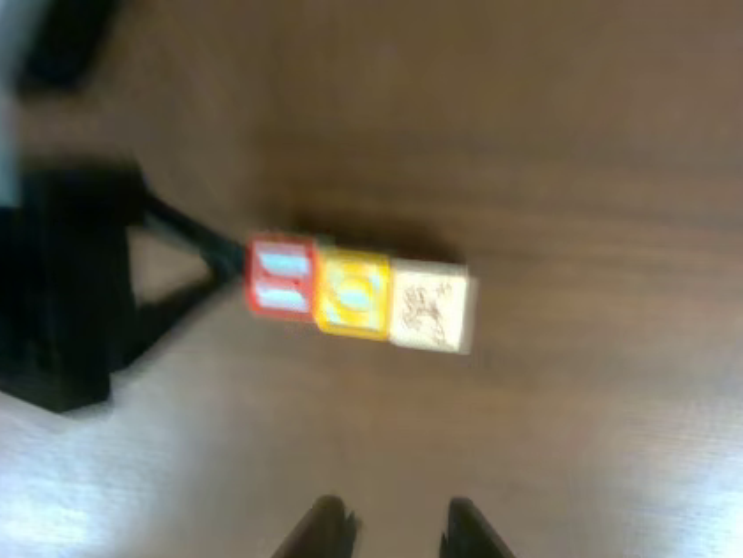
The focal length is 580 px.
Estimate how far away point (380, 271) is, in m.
0.227
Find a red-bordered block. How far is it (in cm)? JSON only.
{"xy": [281, 272], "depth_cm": 23.4}
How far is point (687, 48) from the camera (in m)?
0.222
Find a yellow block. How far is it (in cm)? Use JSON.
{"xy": [352, 294], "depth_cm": 23.1}
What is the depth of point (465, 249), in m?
0.249
